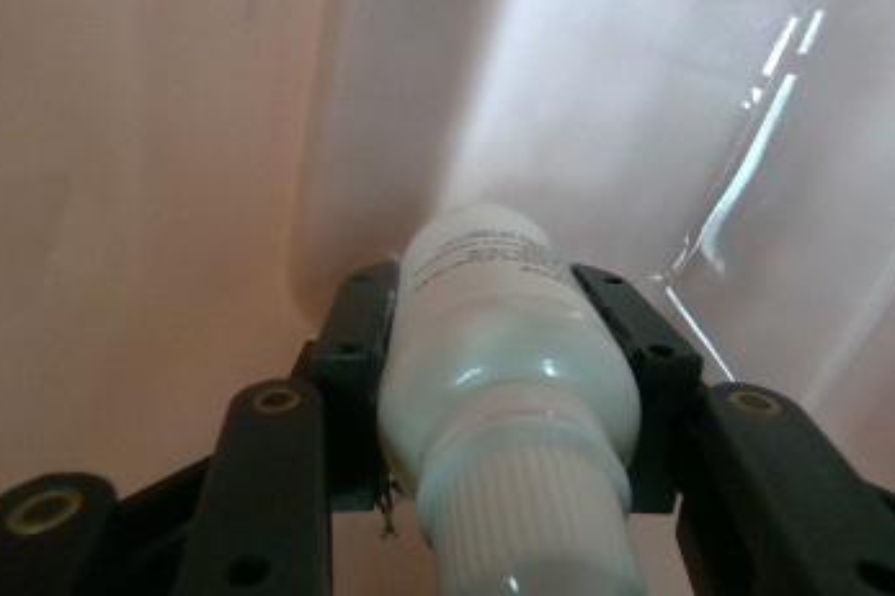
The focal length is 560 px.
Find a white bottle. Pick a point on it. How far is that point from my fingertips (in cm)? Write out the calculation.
Where the fingertips would meet: pixel (469, 318), depth ≈ 11.2 cm
White bottle: pixel (506, 416), depth ≈ 6.3 cm
Forward = object depth - fingertip depth = 6.3 - 11.2 = -4.9 cm
Right of the fingertips ≈ 0.0 cm
Down from the fingertips ≈ 0.8 cm
Distance = √(forward² + right² + down²) = √((-4.9)² + 0.0² + 0.8²) = 5.0 cm
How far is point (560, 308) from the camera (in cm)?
7.3
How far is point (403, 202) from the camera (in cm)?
13.4
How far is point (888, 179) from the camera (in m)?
0.120
